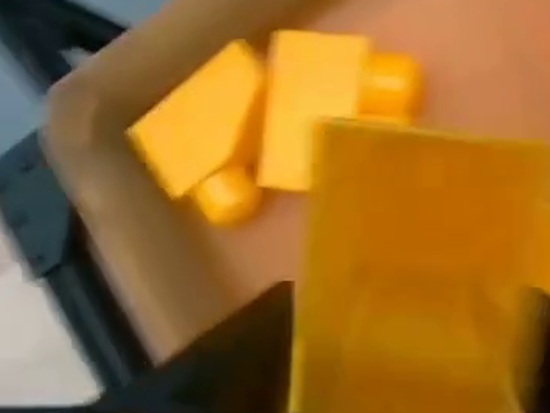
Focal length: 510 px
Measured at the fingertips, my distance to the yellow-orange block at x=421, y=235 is 34 millimeters.
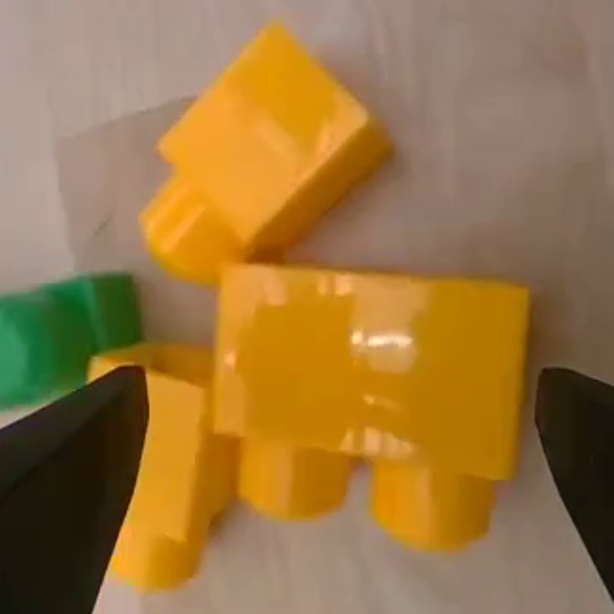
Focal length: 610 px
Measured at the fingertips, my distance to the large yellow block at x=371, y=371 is 14 millimeters.
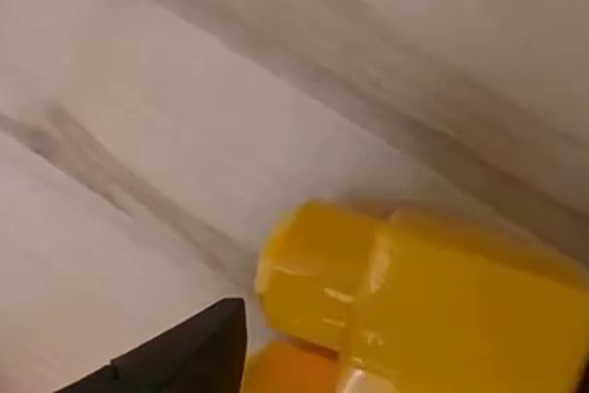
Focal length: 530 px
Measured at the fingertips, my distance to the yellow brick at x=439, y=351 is 25 millimeters.
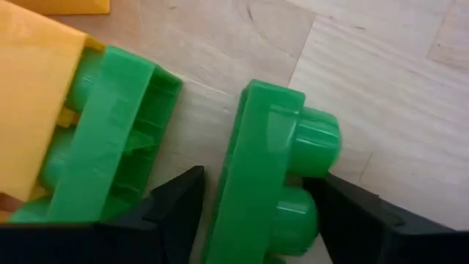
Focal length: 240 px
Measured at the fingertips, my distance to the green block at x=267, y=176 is 35 millimeters.
